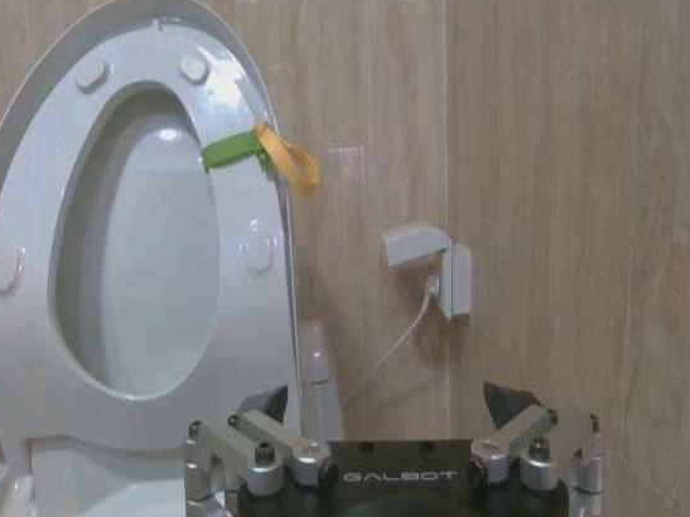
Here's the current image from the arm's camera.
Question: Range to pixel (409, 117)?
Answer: 88.3 cm

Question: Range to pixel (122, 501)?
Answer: 51.5 cm

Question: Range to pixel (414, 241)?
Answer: 75.2 cm

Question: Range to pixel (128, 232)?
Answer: 58.0 cm

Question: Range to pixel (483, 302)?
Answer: 68.6 cm

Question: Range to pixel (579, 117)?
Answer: 41.8 cm

